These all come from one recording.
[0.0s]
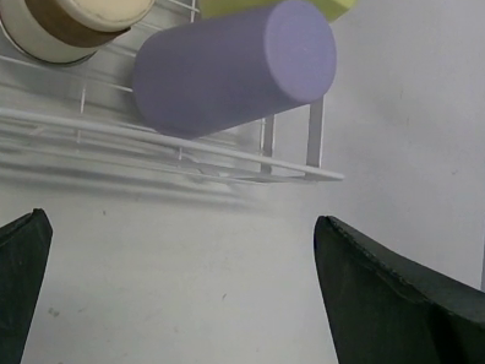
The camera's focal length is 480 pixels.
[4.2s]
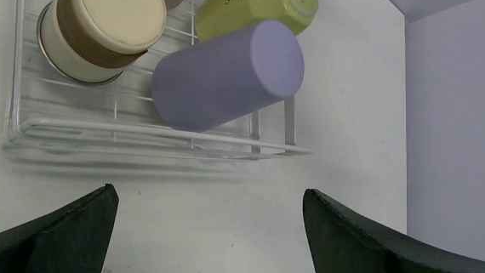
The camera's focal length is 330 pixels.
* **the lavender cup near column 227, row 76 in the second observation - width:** 0.067 metres
